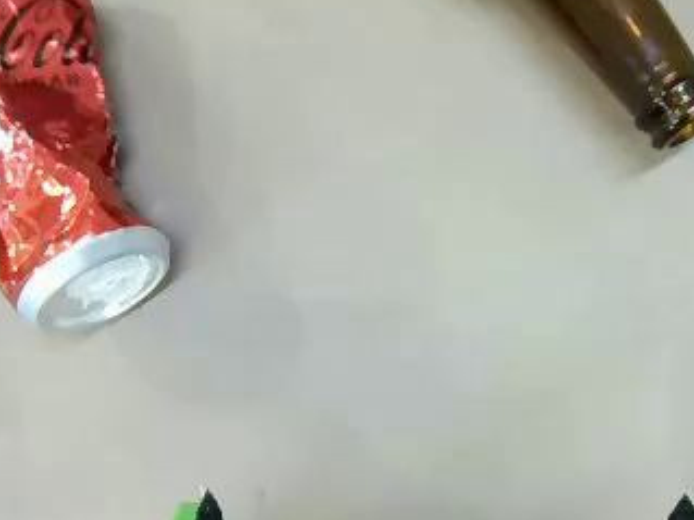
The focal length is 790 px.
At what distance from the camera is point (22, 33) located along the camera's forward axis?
0.244m

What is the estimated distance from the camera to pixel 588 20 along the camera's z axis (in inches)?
8.71

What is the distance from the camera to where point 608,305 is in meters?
0.233

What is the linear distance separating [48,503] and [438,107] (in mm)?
193

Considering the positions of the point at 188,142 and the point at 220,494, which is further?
the point at 188,142

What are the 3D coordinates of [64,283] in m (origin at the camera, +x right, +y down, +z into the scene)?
(-0.085, 0.006, 0.228)

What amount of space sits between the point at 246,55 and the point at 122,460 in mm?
147

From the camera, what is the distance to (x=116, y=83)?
28.4cm

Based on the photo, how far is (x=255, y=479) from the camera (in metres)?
0.246

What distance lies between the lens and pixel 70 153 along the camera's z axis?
0.234m

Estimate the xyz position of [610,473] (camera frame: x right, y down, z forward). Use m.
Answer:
(0.080, 0.064, 0.224)

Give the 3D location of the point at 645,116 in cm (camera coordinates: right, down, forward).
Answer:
(8.5, -4.3, 21.5)

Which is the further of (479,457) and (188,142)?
(188,142)

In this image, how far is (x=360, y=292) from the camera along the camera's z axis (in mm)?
250

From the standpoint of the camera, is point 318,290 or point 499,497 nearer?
point 499,497

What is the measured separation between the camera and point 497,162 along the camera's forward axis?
9.78 inches

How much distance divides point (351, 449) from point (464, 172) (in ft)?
0.311

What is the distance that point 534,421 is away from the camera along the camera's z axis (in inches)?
9.11

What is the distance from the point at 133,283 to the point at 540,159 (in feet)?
0.449

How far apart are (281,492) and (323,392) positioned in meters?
0.035
